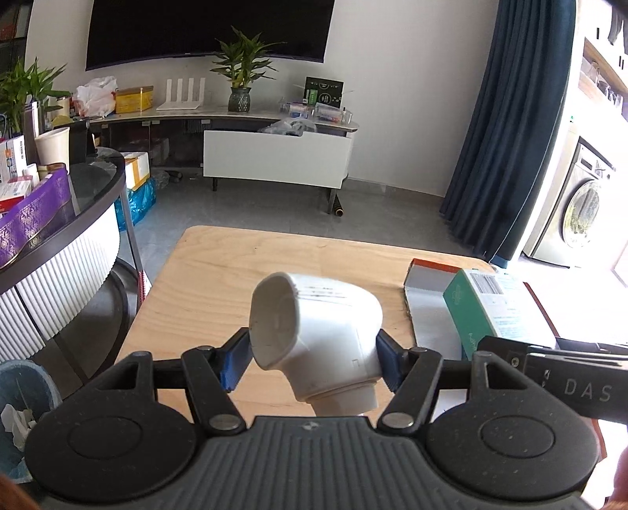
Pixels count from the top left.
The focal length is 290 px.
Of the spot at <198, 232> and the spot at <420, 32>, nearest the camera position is the spot at <198, 232>.
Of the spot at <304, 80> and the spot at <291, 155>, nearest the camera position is the spot at <291, 155>.
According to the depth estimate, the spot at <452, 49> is 45.1 inches from the camera.
